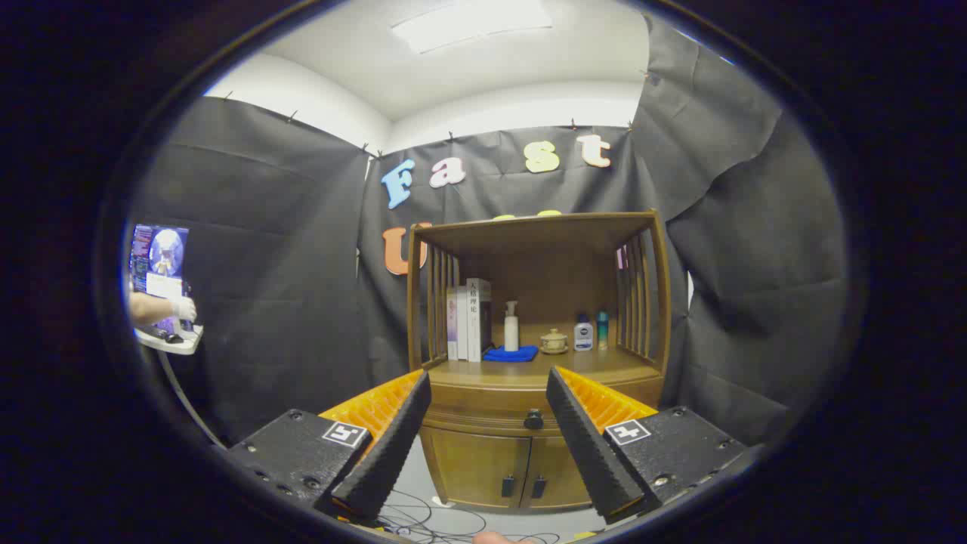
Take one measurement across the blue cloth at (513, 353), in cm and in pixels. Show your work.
True span ≈ 14.8 cm
Opposite edges: (484, 353), (536, 353)
Apparent span = 536 - 484 = 52 px
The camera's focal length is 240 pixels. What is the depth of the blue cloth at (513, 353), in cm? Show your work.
Depth = focal length * true span / apparent span = 240 * 14.8 / 52 = 68.3 cm
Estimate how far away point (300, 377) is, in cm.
73.6
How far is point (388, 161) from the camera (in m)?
1.51
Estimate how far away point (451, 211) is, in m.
1.32
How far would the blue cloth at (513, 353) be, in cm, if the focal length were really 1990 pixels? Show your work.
Depth = focal length * true span / apparent span = 1990 * 14.8 / 52 = 566.4 cm
